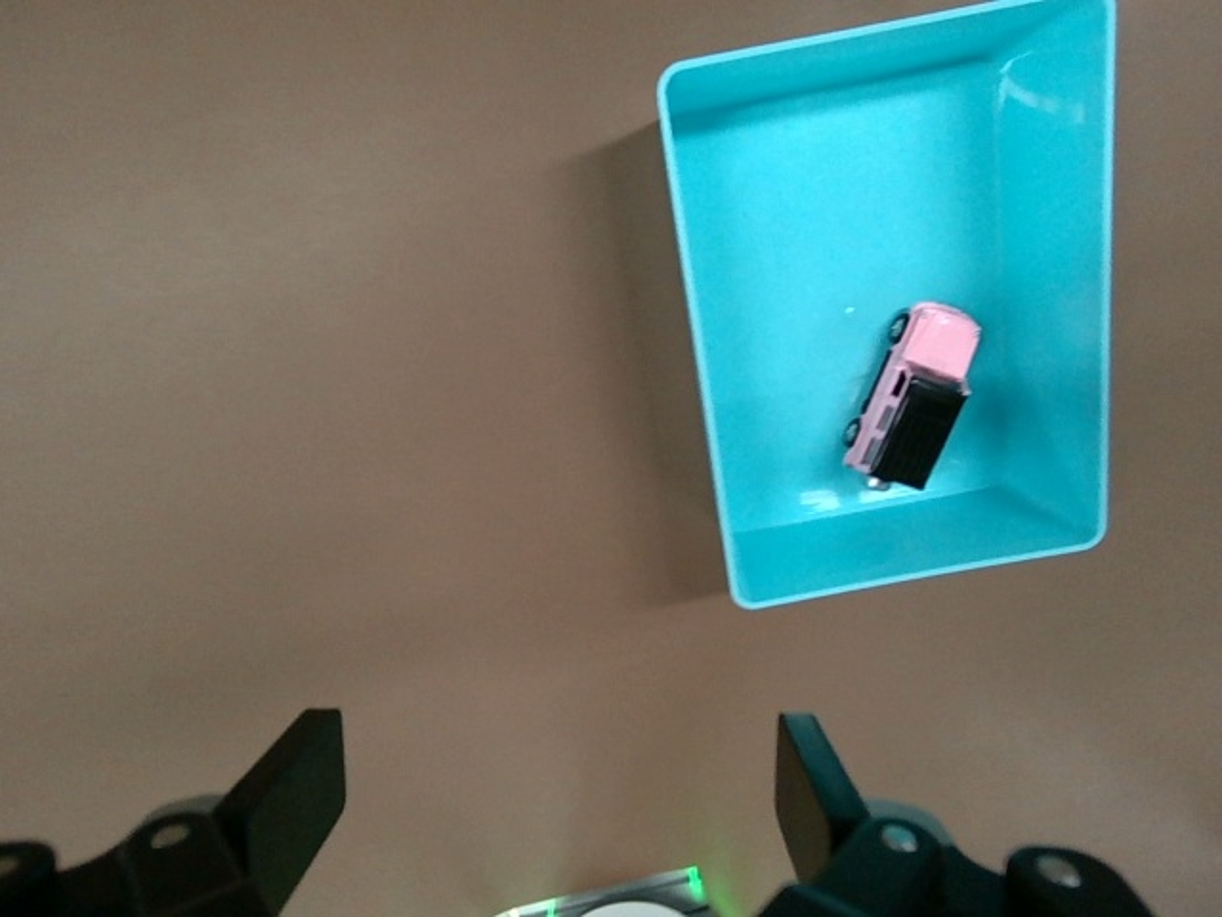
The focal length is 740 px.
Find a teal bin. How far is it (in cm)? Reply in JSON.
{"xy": [863, 172], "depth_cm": 49.0}
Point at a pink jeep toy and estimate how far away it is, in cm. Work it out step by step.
Location: (898, 438)
Edge pixels: (875, 381), (956, 416)
Size in pixels = √((956 − 875)² + (416 − 381)²) = 88 px
Real size ≈ 5.8 cm
Distance from the camera = focal length × real size / size in pixels = 740 × 5.8 / 88 = 48.8 cm
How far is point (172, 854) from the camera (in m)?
0.10
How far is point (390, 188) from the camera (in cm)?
48.9
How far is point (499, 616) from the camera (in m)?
0.58
